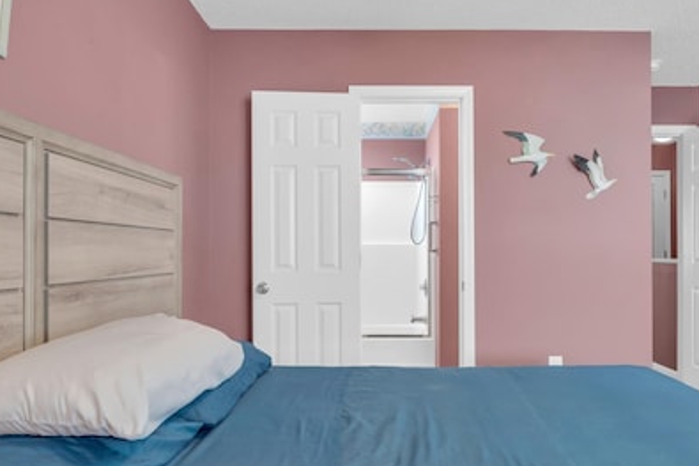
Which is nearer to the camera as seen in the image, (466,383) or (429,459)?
(429,459)

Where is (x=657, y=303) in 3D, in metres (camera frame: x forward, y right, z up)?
(3.66, 2.82, -0.65)

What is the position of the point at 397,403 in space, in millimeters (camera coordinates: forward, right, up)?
(1308, 156, -535)

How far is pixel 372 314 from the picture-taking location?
5.00 meters

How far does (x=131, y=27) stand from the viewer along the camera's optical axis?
187 centimetres

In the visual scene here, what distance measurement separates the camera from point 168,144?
219cm

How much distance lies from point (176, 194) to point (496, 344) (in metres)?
2.00

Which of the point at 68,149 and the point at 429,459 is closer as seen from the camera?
the point at 429,459

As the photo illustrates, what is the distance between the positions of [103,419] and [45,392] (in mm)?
126

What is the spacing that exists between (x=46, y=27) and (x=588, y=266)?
9.31 ft

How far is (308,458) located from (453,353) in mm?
2655

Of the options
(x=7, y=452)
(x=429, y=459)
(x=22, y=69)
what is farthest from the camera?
(x=22, y=69)

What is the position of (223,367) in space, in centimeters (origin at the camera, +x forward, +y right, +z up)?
(122, -35, -38)

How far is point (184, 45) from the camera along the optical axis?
2386 millimetres

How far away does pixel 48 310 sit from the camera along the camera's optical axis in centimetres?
125

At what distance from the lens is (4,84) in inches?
49.2

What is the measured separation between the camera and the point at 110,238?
156 cm

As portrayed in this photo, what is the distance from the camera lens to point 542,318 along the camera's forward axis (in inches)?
101

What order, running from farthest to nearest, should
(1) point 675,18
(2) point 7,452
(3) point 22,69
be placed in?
(1) point 675,18, (3) point 22,69, (2) point 7,452

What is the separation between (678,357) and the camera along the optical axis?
3.22 meters

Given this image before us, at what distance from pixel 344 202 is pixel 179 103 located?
102cm

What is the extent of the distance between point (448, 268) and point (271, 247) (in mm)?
1634

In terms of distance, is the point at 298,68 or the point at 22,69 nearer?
the point at 22,69
